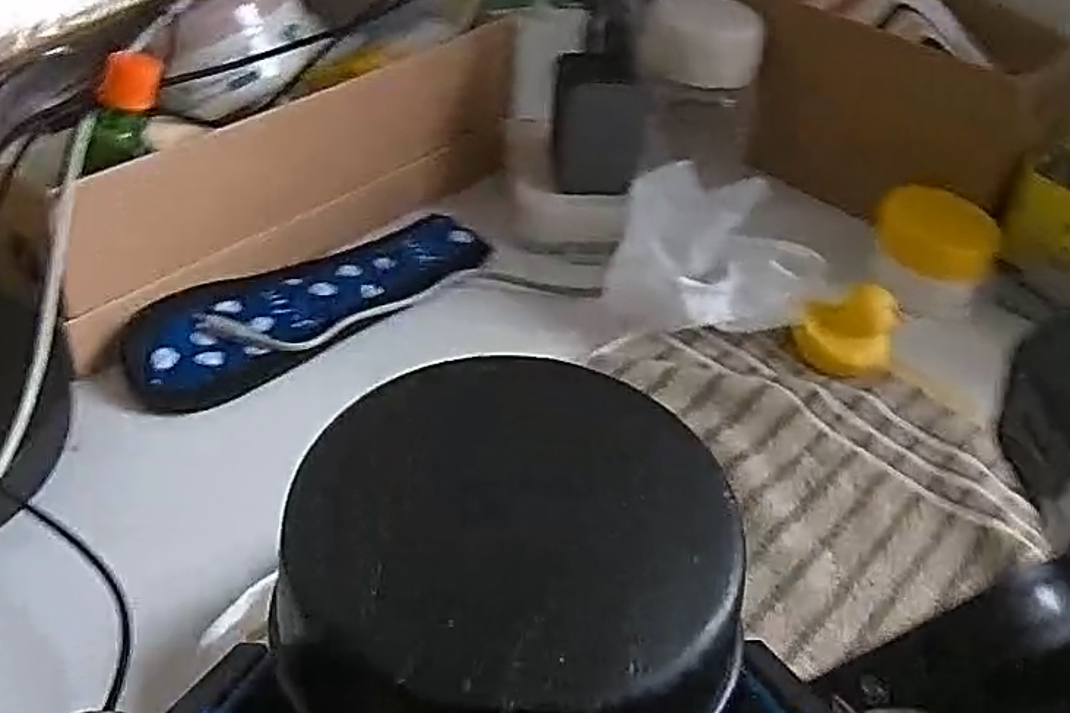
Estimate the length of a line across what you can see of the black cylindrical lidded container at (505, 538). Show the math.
Real size ≈ 4.9 cm
Opposite edges: (272, 656), (735, 672)
Apparent size = √((735 - 272)² + (672 - 656)²) = 463 px
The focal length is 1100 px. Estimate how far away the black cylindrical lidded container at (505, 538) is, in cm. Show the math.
Depth = focal length · real size / apparent size = 1100 · 4.9 / 463 = 11.6 cm
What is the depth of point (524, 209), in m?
0.549
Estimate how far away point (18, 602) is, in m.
0.368
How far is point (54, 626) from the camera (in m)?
0.362
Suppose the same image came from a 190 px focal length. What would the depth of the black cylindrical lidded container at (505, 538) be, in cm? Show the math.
Depth = focal length · real size / apparent size = 190 · 4.9 / 463 = 2.0 cm
